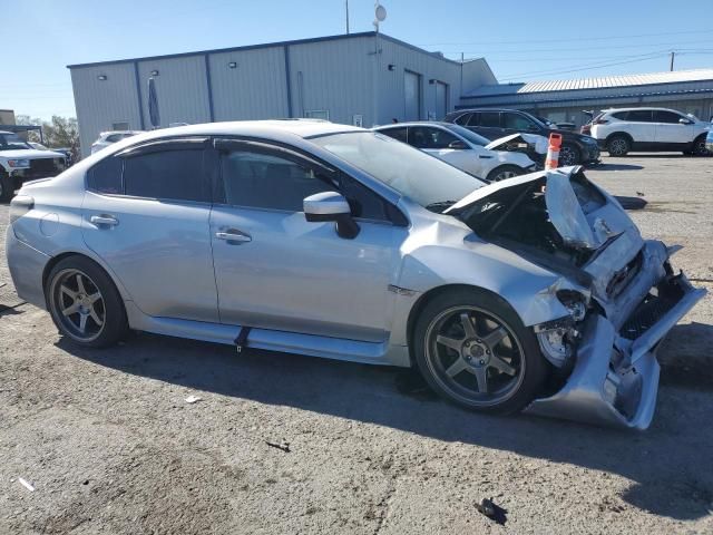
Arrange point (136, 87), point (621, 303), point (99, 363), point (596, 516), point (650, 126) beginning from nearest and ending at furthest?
point (596, 516), point (621, 303), point (99, 363), point (650, 126), point (136, 87)

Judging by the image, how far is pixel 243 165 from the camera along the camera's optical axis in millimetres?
4051

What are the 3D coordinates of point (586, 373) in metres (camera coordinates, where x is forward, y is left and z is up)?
(2.97, -1.14, -0.53)

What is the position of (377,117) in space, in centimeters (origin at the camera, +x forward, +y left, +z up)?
(2569, -88, 643)

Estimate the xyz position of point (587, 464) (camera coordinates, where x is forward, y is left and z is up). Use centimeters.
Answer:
(290, -112, -95)

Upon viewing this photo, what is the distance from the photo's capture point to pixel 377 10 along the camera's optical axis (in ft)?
74.0

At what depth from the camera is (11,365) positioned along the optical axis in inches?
172

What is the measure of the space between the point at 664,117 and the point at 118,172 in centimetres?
2222

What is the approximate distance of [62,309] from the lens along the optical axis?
4.59 metres

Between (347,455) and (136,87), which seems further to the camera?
(136,87)

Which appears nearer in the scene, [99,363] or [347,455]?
[347,455]

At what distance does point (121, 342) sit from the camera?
15.2 feet

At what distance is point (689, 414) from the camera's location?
3314 mm

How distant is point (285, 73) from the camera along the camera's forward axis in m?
26.7

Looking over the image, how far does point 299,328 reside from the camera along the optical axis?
151 inches

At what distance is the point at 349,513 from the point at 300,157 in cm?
219

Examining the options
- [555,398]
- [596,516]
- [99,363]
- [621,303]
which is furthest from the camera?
[99,363]

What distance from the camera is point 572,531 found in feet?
7.98

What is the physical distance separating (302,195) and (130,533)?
213cm

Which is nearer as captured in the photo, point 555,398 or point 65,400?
point 555,398

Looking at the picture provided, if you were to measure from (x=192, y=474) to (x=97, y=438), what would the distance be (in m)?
0.73

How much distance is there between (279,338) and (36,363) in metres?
1.90

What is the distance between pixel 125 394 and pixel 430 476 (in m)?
2.10
